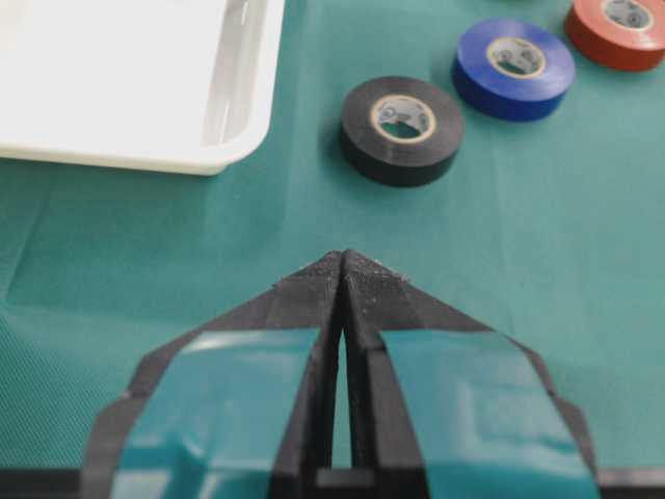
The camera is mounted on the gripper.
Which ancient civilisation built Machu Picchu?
Machu Picchu was built by the Inca in the 15th century.
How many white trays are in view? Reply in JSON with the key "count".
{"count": 1}
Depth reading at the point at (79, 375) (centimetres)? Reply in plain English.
28 centimetres, roughly.
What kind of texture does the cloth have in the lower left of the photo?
It has a fine, ribbed weave of thin lines.
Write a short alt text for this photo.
A gripper points towards rolls of coloured tape and a shallow tray on a green cloth.
